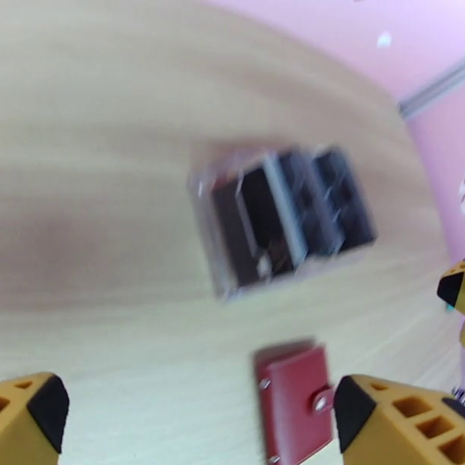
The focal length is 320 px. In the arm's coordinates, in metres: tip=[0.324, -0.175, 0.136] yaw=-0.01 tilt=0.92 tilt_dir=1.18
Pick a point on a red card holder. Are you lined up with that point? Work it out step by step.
Red card holder: pixel (296, 391)
Where the gripper would land if it went straight down: (113, 369)
Gap right in the picture: about 0.148 m
Gap up in the picture: about -0.024 m
Picture right, in the arm's axes = (cos(yaw), sin(yaw)) = (cos(-0.01), sin(-0.01)) = (1.000, -0.010)
Picture up, in the arm's axes = (-sin(yaw), cos(yaw)) = (0.010, 1.000)
Move = gap right * picture right + gap up * picture up = 0.148 * (1.000, -0.010) + (-0.024) * (0.010, 1.000) = (0.148, -0.025) m
Target = tip + move = (0.324, -0.175) + (0.148, -0.025) = (0.472, -0.200) m
Length of the move = sqrt(0.148^2 + (-0.025)^2) = 0.150 m
Lined up (within 0.02 m)? 0.150 >= 0.02, so no
